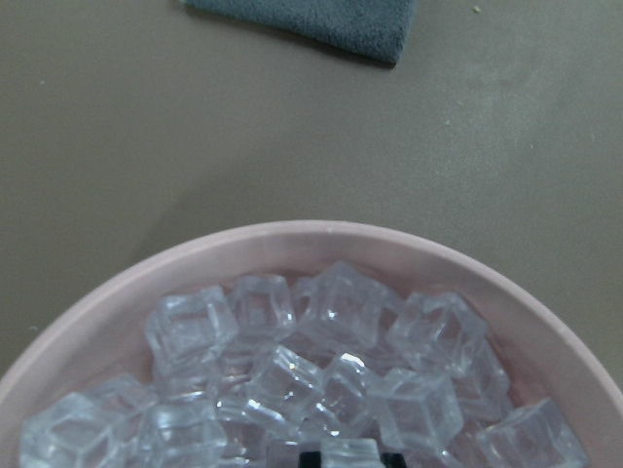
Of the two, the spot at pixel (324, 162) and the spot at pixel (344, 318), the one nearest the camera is the spot at pixel (344, 318).
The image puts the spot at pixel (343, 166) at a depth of 23.4 centimetres.
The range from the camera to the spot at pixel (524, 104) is 24.4 centimetres.
